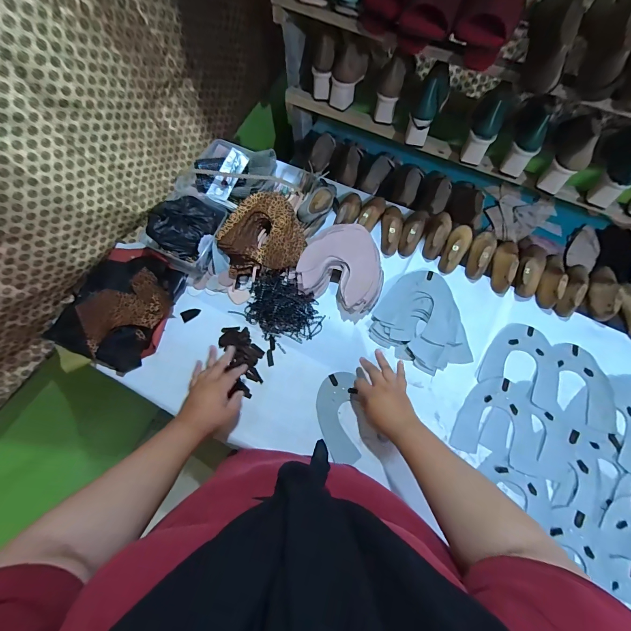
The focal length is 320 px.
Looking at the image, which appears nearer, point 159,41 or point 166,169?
point 159,41

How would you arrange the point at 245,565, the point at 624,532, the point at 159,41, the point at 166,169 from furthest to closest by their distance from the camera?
the point at 166,169 → the point at 159,41 → the point at 624,532 → the point at 245,565

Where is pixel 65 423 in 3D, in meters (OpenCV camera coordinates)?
(-0.733, 0.316, 0.930)

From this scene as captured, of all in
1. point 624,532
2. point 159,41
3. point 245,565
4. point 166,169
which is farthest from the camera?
point 166,169

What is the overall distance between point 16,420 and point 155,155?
0.745 metres

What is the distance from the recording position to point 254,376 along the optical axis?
66.3 centimetres

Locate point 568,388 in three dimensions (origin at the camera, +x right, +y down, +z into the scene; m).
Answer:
(0.514, 0.148, 0.644)

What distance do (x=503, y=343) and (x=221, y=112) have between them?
0.945 meters

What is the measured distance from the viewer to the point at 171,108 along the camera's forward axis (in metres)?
0.757

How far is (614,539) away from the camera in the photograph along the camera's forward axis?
0.542 m

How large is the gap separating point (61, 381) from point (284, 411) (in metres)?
0.678

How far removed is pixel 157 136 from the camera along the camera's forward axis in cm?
75.6

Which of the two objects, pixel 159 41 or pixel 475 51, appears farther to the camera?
pixel 159 41

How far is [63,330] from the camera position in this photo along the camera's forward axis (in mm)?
700

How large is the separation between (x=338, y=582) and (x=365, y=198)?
79.7cm

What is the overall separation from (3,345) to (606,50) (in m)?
1.226

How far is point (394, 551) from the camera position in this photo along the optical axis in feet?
0.750

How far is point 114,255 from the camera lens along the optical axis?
0.775m

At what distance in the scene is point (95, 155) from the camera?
646mm

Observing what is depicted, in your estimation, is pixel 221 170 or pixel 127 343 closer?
pixel 127 343

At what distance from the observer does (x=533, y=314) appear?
2.315 ft

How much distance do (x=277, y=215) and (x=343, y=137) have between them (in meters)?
0.627

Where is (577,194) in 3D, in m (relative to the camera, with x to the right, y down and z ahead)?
(0.582, -0.269, 0.705)
